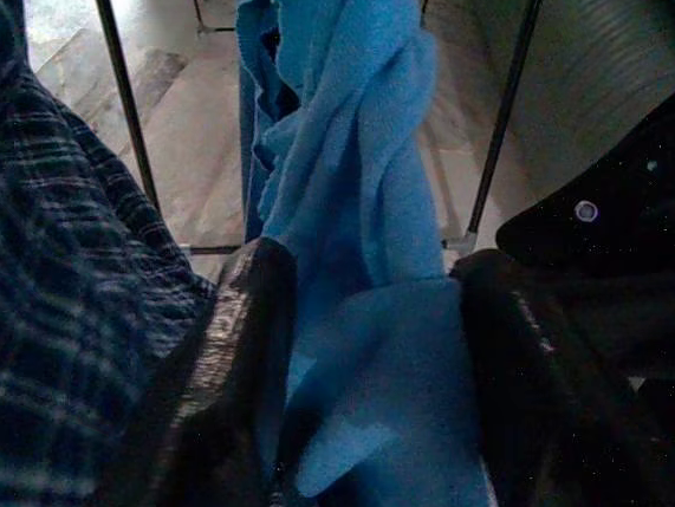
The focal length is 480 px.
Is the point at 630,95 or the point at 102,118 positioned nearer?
the point at 630,95

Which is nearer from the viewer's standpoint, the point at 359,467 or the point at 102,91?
the point at 359,467

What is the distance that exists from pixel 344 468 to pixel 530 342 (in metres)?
0.041

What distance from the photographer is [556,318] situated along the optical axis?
6.9cm

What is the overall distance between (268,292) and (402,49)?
0.053 metres

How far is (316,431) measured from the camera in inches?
3.53

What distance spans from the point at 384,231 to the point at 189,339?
0.042 metres

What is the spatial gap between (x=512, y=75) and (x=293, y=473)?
0.722 m

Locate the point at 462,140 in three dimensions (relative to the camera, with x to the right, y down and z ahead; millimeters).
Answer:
(267, -240, 1012)

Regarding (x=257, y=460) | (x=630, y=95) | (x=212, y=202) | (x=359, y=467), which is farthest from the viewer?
(x=212, y=202)

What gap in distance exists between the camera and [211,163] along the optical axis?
0.958 m

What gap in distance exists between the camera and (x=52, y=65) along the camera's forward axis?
1062 millimetres

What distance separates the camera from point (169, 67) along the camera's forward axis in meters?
1.066

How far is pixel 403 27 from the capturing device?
91mm

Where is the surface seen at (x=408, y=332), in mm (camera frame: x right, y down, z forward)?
(12, 14, 82)

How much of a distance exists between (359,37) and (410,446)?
0.245 feet

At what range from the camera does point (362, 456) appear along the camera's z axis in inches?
3.22

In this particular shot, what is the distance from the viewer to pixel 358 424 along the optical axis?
0.268 feet

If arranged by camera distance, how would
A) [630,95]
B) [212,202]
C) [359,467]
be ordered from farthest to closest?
[212,202] → [630,95] → [359,467]

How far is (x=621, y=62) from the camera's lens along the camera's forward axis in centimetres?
63.2

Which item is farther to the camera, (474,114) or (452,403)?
(474,114)

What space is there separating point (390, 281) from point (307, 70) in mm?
51

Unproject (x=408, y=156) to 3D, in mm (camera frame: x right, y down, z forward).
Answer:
(14, -18, 91)
